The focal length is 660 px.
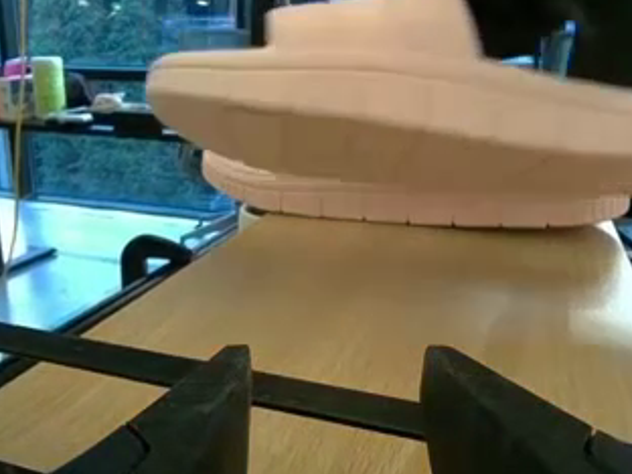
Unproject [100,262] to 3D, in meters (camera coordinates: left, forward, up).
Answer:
(0.997, 2.971, -0.118)

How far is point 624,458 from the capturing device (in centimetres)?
6.8

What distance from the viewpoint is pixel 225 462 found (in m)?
0.080

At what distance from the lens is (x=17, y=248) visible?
301.7cm

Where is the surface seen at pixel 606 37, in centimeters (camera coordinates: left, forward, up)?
(-10.7, 24.9, 7.3)

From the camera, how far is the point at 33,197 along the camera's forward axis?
357.2 cm

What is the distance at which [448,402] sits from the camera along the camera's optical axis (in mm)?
93

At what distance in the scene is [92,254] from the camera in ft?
9.943

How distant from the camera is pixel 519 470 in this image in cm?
7.2

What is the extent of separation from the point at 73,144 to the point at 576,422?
11.962 feet

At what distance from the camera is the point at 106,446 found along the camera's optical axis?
0.067m

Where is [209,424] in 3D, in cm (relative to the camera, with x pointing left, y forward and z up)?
(1.2, 7.4, -2.2)

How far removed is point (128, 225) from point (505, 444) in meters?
3.459

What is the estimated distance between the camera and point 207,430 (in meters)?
0.073
